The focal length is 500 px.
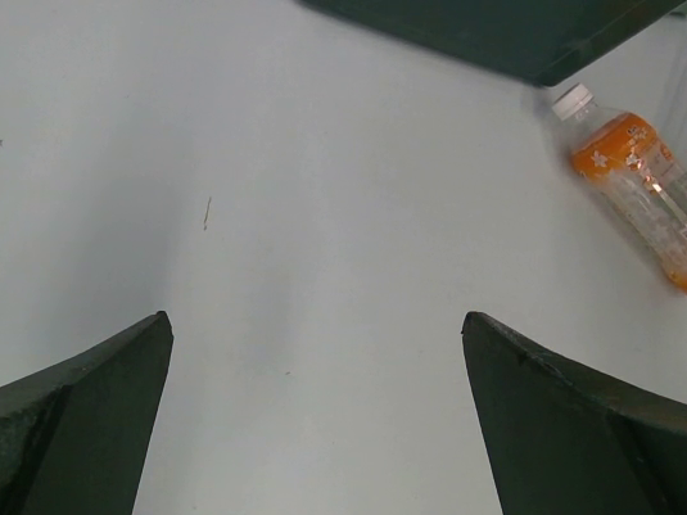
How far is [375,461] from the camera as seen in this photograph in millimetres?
345

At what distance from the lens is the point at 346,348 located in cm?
35.8

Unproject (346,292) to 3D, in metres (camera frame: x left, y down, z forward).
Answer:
(-0.002, 0.025, 0.368)

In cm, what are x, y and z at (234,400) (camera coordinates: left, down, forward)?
(7.2, 9.4, 32.4)

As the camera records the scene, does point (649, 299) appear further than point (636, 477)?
Yes

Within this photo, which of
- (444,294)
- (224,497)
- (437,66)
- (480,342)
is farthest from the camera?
(437,66)

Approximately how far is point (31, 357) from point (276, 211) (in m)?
0.184

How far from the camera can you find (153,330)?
13.3cm

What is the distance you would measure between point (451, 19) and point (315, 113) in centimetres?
12.8

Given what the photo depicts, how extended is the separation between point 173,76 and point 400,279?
22.6 cm

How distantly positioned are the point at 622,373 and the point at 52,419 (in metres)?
0.458

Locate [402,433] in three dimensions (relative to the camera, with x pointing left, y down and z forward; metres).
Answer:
(-0.042, 0.125, 0.356)

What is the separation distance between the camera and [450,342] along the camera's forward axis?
0.386 meters

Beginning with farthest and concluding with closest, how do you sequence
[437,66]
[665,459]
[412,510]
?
[437,66], [412,510], [665,459]

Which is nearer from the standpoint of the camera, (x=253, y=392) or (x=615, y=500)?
(x=615, y=500)

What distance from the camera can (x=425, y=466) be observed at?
1.169 feet

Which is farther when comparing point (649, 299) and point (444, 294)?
point (649, 299)

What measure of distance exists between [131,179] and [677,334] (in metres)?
0.481

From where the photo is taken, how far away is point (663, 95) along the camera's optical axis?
535 millimetres

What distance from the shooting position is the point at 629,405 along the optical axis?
82 mm

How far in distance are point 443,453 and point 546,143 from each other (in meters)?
0.290

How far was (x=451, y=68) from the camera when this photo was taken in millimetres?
450

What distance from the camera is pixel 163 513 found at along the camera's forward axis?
29.5 centimetres
